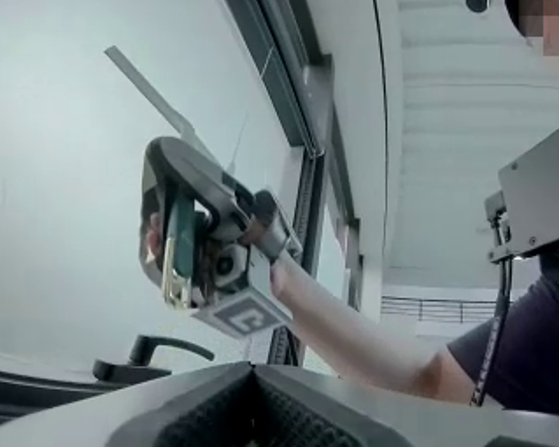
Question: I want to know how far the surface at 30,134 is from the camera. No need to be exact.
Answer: Its depth is about 19 cm.

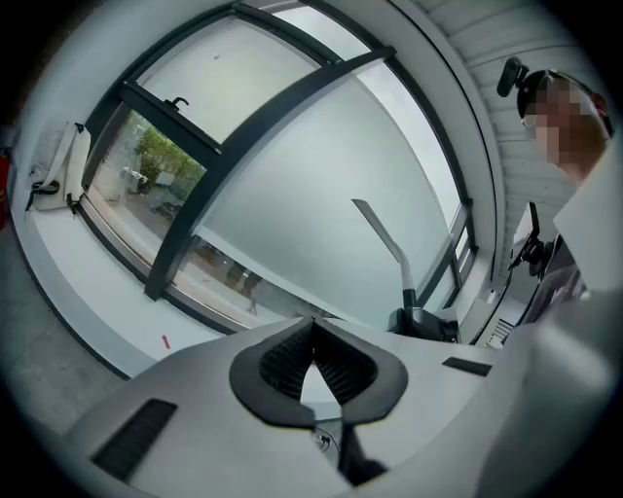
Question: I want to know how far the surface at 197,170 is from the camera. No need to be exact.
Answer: Its depth is about 48 cm.

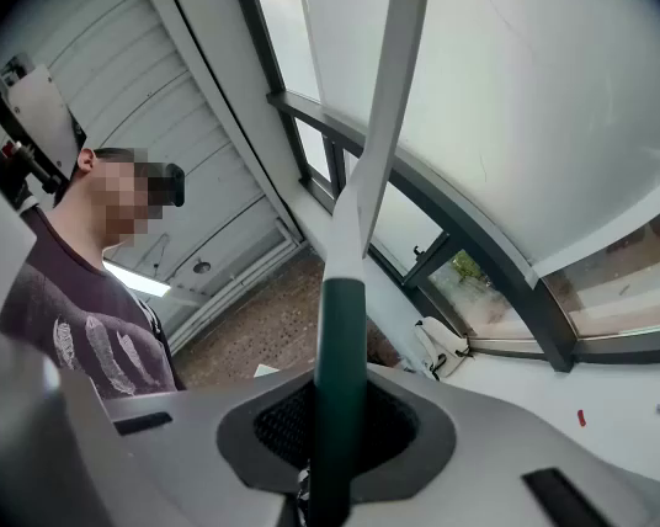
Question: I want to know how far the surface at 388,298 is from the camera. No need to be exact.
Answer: Its depth is about 142 cm.

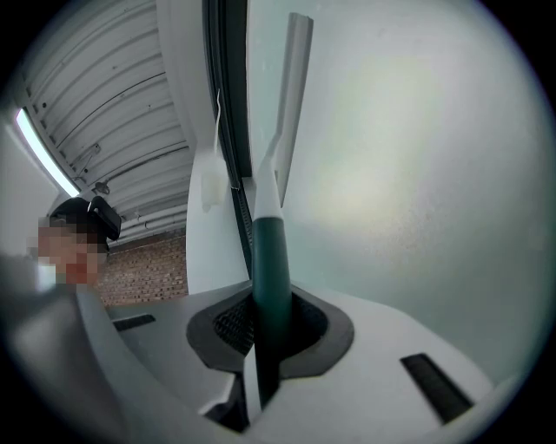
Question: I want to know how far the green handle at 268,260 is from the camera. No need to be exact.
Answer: Its depth is about 8 cm.

